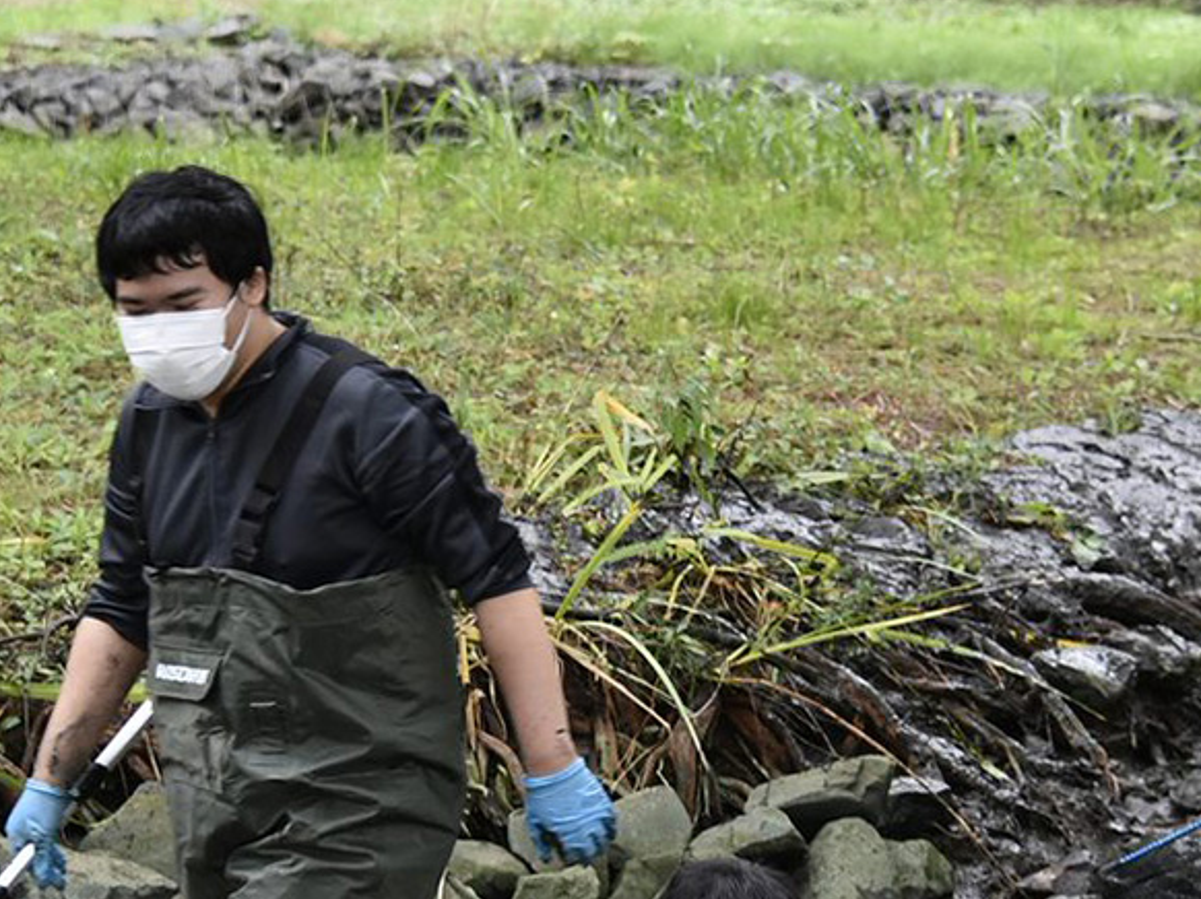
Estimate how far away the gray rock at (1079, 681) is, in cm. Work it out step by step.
Opposite edges: (1038, 651), (1129, 696)
True span ≈ 29.9 cm
Span in pixels = √((1129 − 1038)² + (696 − 651)²) = 102 px
Focal length ≈ 2540 px
Distance = focal length × true span / span in pixels = 2540 × 29.9 / 102 = 744.6 cm
